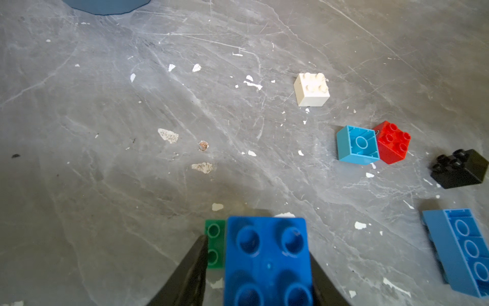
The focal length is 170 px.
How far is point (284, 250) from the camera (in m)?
0.06
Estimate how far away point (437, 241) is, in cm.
16.3
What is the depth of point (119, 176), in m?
0.15
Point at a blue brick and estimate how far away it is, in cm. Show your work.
Pixel: (267, 261)
Edges: (225, 261), (310, 261)
Size in the image = 310 - 225 = 85 px
Actual size ≈ 3.2 cm
Depth = focal length × actual size / size in the image = 170 × 3.2 / 85 = 6.4 cm
